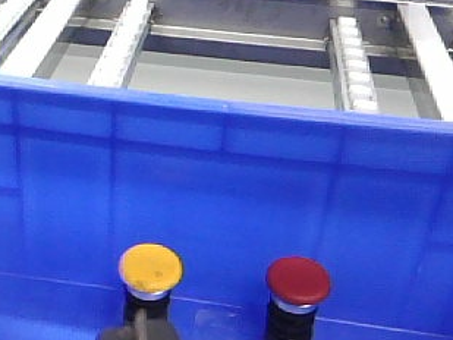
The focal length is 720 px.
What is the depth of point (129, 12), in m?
1.004
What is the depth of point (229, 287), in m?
0.492
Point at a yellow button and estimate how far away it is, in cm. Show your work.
Location: (151, 268)
Endpoints: (119, 268), (182, 268)
Apparent size = 182 - 119 = 63 px
Real size ~ 3.7 cm
Depth = focal length * real size / apparent size = 720 * 3.7 / 63 = 42.3 cm
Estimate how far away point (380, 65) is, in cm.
100.8
